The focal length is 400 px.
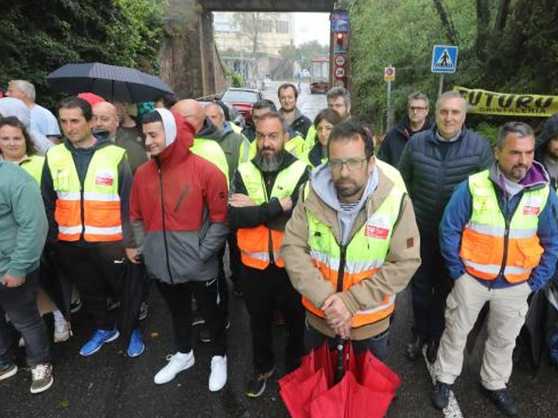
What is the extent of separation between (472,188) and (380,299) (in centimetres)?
102

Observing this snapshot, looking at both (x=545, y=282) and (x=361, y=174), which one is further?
(x=545, y=282)

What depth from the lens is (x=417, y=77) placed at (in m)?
14.3

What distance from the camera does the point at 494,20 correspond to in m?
10.8

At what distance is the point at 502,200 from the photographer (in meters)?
2.45

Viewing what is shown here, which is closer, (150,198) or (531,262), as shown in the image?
(531,262)

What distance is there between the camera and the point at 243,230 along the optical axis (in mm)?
2855

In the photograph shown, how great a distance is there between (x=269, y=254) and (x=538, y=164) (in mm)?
1862

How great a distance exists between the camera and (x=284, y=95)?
5.32 meters

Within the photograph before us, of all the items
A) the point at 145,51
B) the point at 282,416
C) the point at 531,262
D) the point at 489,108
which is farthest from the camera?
the point at 145,51

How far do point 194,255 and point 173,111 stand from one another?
158 cm

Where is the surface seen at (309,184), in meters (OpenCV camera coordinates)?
(0.18, -0.14, 2.28)

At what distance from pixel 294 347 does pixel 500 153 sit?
6.72ft

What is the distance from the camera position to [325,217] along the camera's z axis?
86.2 inches

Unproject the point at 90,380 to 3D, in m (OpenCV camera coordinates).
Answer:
(-1.50, 1.38, 3.42)

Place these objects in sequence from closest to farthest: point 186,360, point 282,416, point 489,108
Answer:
point 282,416 < point 186,360 < point 489,108

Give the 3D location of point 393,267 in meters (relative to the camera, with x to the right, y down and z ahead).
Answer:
(0.64, 0.33, 2.17)

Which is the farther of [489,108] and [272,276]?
[489,108]

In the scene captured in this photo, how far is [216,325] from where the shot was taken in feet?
10.7

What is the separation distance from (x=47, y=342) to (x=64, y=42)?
10.9m

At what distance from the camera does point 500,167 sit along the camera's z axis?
2458mm

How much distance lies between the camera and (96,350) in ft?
12.4

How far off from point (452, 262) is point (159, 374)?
2.44 metres
